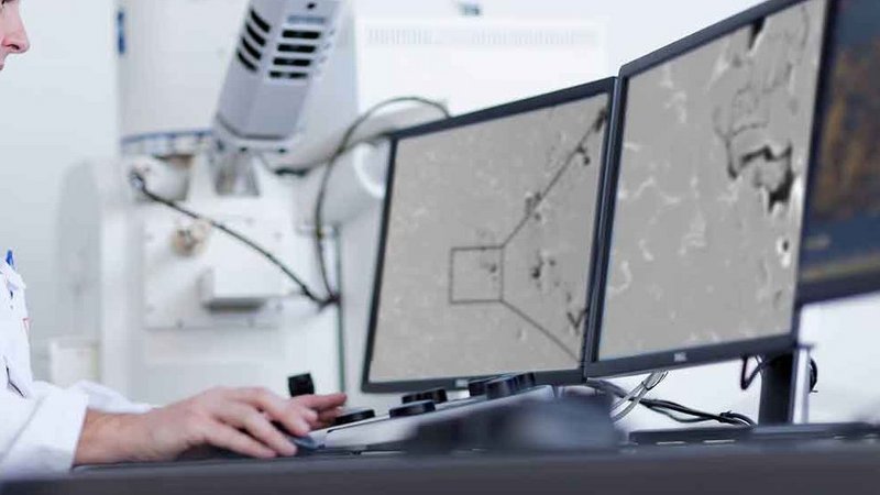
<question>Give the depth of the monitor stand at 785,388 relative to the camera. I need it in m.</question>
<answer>2.49 meters</answer>
